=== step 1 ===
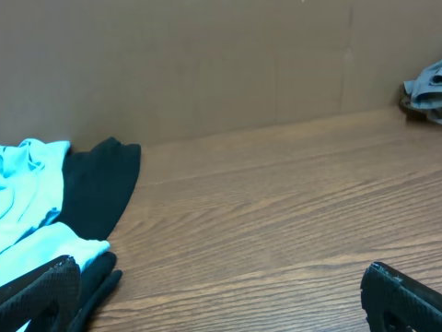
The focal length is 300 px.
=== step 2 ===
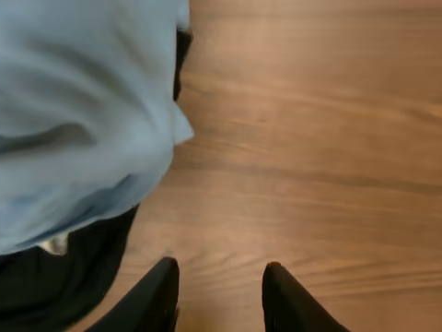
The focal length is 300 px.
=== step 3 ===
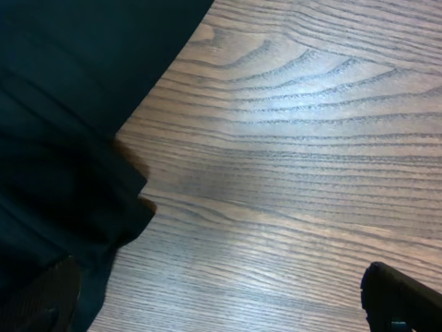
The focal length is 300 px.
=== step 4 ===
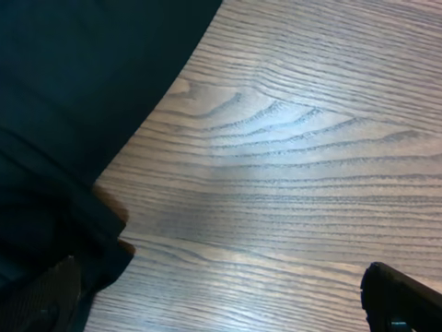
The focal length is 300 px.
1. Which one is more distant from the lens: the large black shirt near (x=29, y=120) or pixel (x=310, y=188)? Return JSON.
{"estimate": "pixel (x=310, y=188)"}
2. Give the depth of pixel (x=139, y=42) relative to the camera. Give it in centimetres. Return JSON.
{"estimate_cm": 21.2}
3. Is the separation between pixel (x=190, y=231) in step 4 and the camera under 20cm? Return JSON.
{"estimate": false}
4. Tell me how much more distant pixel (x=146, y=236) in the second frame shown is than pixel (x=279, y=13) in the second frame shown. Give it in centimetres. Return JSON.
{"estimate_cm": 6.1}
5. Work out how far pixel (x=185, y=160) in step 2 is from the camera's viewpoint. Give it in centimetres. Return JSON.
{"estimate_cm": 25.5}
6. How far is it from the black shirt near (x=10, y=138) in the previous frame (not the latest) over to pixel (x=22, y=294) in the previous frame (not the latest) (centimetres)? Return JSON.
{"estimate_cm": 15.8}
